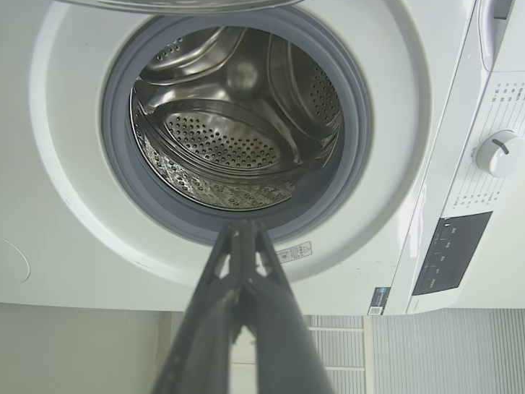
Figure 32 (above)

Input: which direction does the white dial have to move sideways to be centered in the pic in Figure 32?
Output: left
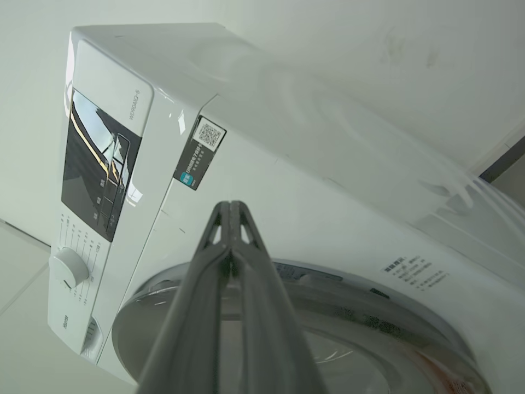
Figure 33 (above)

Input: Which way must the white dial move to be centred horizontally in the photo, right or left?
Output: right
